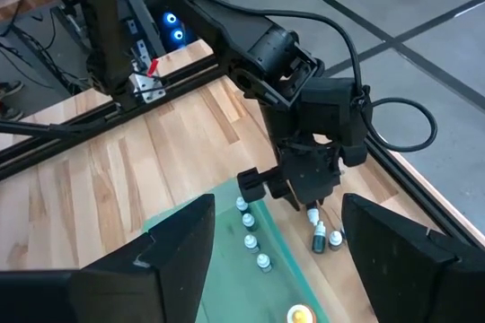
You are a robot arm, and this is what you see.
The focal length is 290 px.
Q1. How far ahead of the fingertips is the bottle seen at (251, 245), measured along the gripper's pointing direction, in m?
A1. Roughly 0.262 metres.

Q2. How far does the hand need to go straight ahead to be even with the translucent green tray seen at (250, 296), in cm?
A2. About 23.0 centimetres along the axis.

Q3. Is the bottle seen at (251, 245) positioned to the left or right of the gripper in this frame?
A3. Left, no doubt.

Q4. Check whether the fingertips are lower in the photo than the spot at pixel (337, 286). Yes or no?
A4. No.

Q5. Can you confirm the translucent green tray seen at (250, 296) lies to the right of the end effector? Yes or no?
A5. no

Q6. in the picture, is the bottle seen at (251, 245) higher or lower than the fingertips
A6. In the picture, the bottle seen at (251, 245) appears lower than the fingertips.

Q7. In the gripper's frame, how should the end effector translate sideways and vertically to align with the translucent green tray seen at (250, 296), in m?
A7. Move 0.021 metres to the left and 0.280 metres down.

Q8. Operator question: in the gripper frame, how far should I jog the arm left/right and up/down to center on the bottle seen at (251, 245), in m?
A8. In the gripper frame, pointing the fingers straight at the bottle seen at (251, 245) calls for a shift of 0.018 metres to the left and 0.214 metres down.

